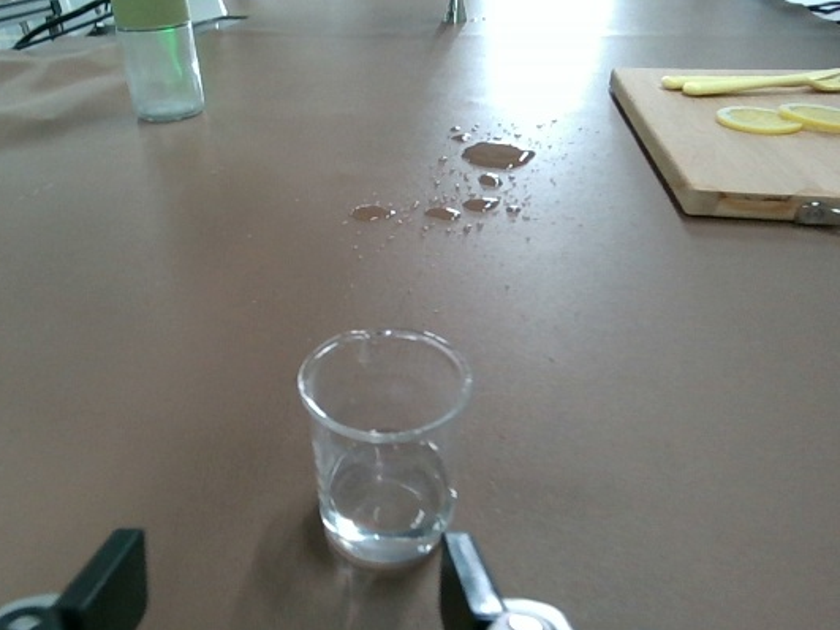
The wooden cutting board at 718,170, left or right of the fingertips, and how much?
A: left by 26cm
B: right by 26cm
B
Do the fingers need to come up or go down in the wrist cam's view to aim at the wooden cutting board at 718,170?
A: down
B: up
B
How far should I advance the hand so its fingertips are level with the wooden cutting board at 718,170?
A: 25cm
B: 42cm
A
